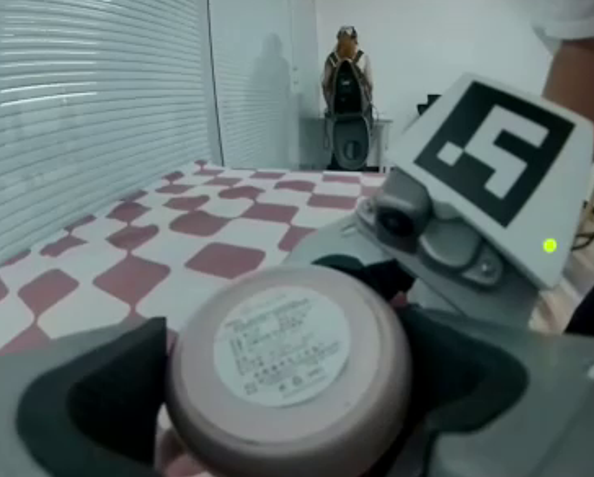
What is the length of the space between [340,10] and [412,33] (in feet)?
2.747

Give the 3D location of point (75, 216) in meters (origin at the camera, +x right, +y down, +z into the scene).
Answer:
(-0.408, -0.026, 0.355)

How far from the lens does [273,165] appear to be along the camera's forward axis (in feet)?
4.406

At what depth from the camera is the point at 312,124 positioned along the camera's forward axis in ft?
7.219

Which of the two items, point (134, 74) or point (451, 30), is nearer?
point (134, 74)

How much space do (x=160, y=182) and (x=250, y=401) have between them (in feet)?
1.915

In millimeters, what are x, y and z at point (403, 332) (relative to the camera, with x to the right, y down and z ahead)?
(37, 33, 81)

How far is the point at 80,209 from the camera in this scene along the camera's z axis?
36.4 centimetres

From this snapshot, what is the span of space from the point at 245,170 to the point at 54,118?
0.434m

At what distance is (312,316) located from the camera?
77 mm

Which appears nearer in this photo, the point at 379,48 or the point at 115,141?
the point at 115,141

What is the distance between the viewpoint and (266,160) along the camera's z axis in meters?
1.234

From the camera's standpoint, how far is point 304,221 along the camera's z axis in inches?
14.16

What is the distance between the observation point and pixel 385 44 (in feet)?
6.912

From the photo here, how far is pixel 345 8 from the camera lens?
1980 mm

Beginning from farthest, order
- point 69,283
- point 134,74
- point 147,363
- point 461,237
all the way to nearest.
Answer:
point 134,74, point 69,283, point 461,237, point 147,363

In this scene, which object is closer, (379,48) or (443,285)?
(443,285)

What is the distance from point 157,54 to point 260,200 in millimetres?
474

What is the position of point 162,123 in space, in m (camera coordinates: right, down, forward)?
(-0.345, -0.288, 0.528)

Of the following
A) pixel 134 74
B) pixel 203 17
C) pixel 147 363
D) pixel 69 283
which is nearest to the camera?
pixel 147 363

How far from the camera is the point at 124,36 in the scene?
1.138 feet

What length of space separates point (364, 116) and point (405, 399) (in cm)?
212.9

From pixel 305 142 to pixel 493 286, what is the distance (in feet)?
6.880
